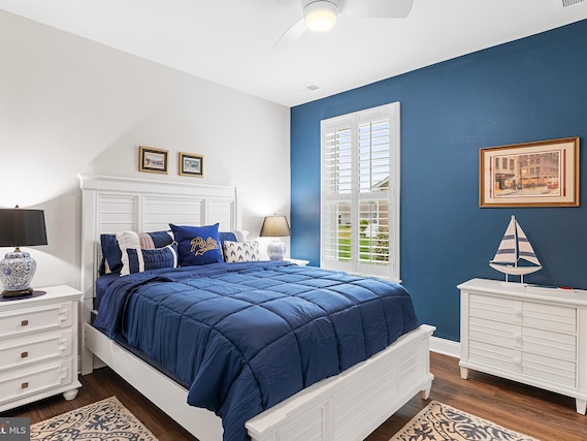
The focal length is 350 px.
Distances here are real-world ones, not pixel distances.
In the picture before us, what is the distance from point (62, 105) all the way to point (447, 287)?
12.6 feet

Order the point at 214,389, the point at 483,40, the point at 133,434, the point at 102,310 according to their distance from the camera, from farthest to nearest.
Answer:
the point at 483,40 > the point at 102,310 > the point at 133,434 > the point at 214,389

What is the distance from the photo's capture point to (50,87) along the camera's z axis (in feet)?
9.37

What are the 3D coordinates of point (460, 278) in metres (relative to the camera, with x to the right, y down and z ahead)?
(1.59, 0.55, 3.37)

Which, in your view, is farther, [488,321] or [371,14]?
[488,321]

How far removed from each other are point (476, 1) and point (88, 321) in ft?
12.7

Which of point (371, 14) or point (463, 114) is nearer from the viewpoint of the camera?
point (371, 14)

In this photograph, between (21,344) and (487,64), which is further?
(487,64)

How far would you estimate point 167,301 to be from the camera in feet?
6.82

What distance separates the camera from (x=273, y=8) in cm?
260

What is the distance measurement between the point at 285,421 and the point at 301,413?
0.11 m

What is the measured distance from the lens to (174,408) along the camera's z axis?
1.89 meters

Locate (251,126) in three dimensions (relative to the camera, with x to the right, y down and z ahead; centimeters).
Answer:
(-54, -119, 447)

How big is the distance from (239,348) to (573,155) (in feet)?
9.59

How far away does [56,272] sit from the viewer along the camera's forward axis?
2880 millimetres

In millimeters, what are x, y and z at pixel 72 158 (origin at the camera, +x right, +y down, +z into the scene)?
(-1884, -528, 2980)

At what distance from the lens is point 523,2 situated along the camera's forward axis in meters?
2.53

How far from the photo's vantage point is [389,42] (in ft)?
10.2

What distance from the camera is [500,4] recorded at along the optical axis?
2.55m

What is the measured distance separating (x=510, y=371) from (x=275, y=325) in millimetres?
2126

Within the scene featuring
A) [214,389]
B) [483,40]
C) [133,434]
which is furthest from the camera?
[483,40]

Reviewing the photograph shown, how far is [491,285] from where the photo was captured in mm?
2933

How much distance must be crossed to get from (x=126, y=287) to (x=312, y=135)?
10.2 feet
